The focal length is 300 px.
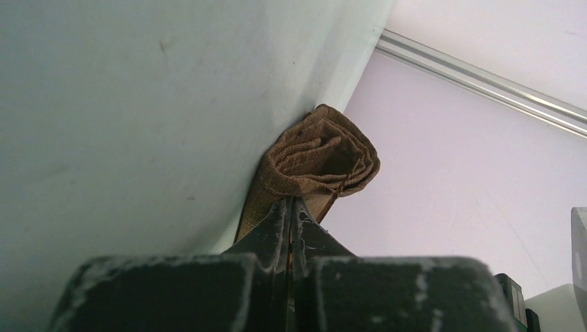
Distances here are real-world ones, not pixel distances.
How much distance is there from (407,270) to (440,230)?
1.805ft

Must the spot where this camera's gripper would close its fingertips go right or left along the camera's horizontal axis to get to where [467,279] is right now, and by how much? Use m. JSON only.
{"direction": "right", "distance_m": 0.020}

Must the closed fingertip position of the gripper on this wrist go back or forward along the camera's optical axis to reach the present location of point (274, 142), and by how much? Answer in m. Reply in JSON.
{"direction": "back", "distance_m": 0.024}

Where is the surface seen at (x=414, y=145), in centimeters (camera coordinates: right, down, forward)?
(21.4, -3.9, 52.8)

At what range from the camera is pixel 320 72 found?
0.150 m

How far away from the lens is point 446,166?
521mm

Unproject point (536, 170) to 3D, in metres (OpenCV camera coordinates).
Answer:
(0.413, 0.005, 0.502)

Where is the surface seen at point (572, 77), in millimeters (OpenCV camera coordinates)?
(392, -127, 418)

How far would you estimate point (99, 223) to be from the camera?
4.5cm

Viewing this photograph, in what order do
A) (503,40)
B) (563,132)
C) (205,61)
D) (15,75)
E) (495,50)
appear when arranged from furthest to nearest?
(563,132) → (495,50) → (503,40) → (205,61) → (15,75)

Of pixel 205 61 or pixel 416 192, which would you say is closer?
pixel 205 61

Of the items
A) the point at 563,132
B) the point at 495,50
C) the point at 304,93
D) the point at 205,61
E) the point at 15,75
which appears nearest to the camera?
the point at 15,75

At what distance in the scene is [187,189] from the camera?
68 mm

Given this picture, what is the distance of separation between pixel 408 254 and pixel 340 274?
545 mm

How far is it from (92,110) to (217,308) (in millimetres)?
27

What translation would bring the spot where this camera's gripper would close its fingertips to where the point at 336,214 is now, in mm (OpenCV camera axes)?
(77, 67, 389)

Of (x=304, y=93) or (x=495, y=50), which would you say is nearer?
(x=304, y=93)

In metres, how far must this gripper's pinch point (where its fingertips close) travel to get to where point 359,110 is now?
0.428

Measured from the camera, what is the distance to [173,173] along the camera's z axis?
2.34 inches

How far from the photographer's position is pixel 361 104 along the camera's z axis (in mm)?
542

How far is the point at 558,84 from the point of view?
44.2cm

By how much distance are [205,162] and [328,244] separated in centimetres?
4.1

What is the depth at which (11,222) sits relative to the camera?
1.24 inches

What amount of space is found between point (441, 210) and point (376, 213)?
112mm

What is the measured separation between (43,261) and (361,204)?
52.2 centimetres

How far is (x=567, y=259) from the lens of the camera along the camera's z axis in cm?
49.1
